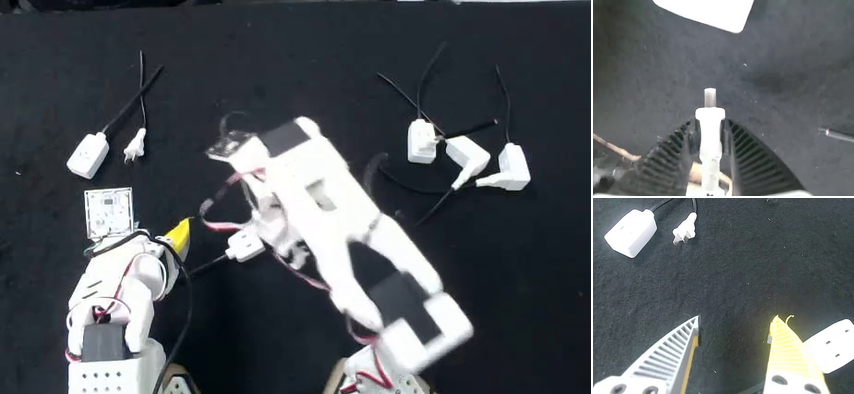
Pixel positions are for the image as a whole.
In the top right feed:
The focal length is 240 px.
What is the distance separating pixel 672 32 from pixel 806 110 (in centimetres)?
11.1

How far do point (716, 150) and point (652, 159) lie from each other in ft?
0.124

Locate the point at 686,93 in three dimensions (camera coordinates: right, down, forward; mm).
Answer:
(-28, -3, 182)

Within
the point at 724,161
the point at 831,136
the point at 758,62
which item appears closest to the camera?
the point at 758,62

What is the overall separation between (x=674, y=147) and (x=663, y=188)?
0.079ft

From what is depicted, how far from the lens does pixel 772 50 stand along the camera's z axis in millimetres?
151

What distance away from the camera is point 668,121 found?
203 millimetres

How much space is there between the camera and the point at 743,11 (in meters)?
0.118

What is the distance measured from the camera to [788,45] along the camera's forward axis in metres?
0.148

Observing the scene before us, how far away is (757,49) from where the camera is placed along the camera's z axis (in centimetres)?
15.2

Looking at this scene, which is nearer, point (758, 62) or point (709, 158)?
point (709, 158)

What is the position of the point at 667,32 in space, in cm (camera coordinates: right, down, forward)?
(-3.6, -4.2, 15.1)

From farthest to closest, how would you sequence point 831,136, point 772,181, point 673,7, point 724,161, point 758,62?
point 724,161, point 831,136, point 758,62, point 673,7, point 772,181

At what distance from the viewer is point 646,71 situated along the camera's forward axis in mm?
172

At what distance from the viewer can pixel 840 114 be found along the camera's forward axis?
17.9 centimetres

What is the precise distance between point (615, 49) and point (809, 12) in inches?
4.98

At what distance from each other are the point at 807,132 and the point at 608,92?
162 mm

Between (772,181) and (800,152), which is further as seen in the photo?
(800,152)

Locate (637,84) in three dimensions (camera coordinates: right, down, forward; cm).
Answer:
(-6.5, -1.0, 18.1)

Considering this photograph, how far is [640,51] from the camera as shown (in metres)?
0.162

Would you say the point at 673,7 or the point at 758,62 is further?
the point at 758,62

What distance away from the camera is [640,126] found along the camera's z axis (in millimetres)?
211

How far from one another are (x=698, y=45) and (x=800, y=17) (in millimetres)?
64
